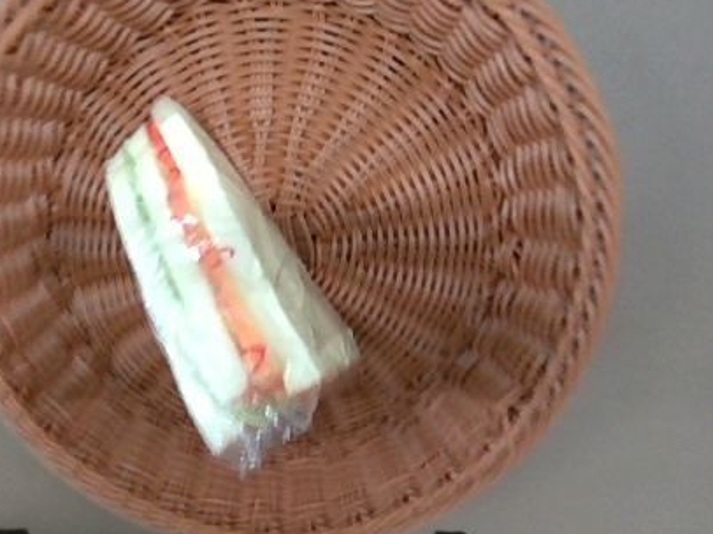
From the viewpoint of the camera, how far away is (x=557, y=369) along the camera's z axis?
304mm

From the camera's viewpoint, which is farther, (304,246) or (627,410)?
(627,410)

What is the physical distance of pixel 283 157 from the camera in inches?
12.76

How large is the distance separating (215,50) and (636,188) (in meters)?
0.21

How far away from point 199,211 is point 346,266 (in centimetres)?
9.2

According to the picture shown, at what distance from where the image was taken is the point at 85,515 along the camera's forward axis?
0.38 m

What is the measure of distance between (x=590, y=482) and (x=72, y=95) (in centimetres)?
33.5

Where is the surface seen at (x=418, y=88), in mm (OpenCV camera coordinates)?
(27, -80, 322)

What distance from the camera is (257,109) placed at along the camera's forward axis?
0.32 metres

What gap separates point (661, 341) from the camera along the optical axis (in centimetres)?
36.5

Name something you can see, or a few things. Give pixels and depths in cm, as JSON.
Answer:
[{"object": "basket", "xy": [494, 157], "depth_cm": 32.7}]

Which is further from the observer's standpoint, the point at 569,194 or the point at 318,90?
the point at 318,90

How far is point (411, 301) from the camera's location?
0.34 metres

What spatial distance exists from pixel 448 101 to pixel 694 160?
4.81 inches

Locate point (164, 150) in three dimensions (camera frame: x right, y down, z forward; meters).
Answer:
(-0.082, -0.049, 0.287)

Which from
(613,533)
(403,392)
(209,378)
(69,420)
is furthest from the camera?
(613,533)

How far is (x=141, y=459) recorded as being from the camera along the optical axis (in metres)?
0.33

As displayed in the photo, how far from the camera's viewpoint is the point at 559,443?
376 millimetres
